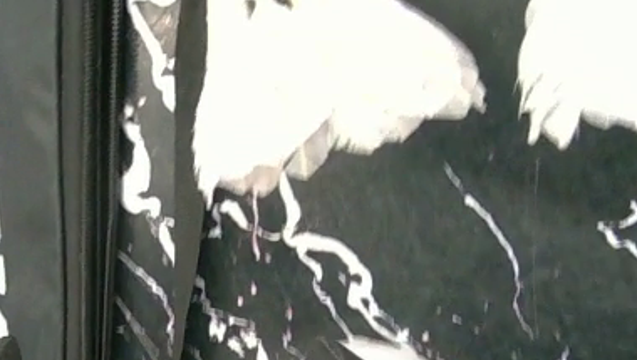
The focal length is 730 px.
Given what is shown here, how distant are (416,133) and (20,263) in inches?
6.48

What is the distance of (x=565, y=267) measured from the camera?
199mm

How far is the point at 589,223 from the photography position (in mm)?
193

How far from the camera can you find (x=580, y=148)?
187 mm

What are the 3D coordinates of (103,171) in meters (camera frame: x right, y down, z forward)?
(-0.073, -0.003, 0.240)

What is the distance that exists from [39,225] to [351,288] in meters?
0.119

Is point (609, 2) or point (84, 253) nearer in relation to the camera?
point (609, 2)

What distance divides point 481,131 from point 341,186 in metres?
0.041

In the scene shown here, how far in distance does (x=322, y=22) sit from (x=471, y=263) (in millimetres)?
88

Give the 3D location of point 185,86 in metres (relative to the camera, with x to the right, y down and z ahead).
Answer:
(-0.041, -0.028, 0.220)

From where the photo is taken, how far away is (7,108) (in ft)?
0.802

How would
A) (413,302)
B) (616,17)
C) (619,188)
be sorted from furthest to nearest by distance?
(413,302)
(619,188)
(616,17)

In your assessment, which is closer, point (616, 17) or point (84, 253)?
point (616, 17)

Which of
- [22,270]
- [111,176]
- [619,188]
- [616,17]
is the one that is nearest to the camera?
[616,17]

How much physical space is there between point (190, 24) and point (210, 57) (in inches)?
1.93

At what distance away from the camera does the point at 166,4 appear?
0.211m

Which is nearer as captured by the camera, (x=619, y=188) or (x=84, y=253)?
(x=619, y=188)

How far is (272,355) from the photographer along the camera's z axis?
25.0 centimetres

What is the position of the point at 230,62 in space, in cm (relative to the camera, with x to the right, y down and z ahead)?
(-1.9, -2.5, 15.8)

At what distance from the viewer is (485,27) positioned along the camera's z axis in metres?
0.184

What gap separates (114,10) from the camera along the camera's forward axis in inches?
8.47

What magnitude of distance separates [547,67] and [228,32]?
6.5cm

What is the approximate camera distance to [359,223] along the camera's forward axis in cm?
21.6
